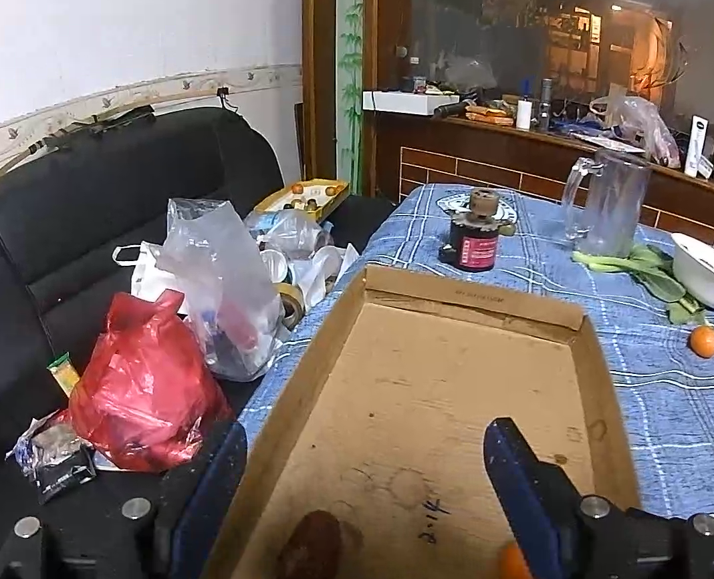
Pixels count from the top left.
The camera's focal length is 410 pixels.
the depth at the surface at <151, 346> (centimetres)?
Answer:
55.4
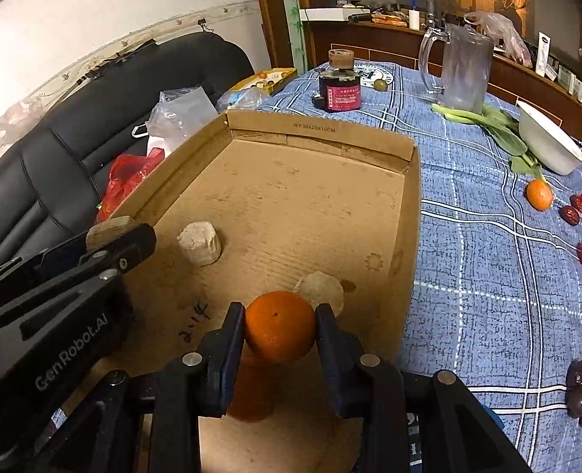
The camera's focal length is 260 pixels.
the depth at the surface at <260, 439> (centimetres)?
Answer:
10.6
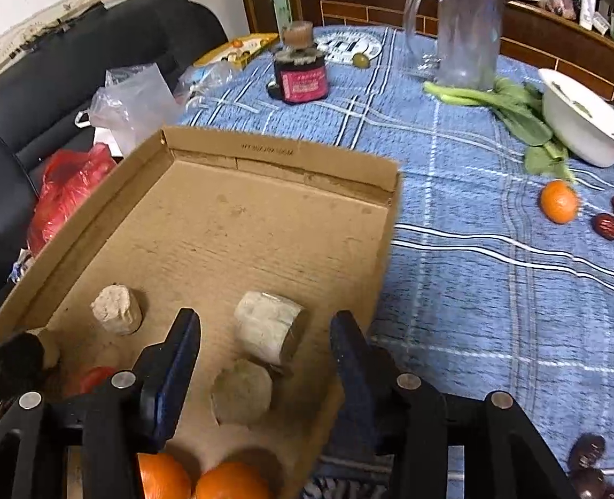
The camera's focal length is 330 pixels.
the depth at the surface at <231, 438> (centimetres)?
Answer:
14.2
